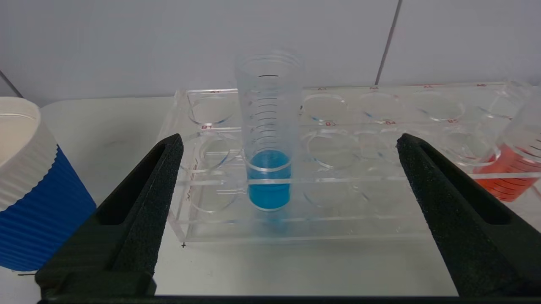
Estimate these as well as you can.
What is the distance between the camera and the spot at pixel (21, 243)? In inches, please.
Roughly 6.0 inches from the viewpoint.
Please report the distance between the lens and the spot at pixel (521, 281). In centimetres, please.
About 5.9 centimetres from the camera.
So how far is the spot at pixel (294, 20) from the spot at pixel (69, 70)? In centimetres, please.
That's roughly 24.5 centimetres.
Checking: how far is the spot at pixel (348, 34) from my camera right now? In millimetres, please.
266 millimetres or so.
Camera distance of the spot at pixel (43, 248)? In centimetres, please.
About 16.6 centimetres from the camera.
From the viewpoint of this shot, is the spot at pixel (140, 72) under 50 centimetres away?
Yes.
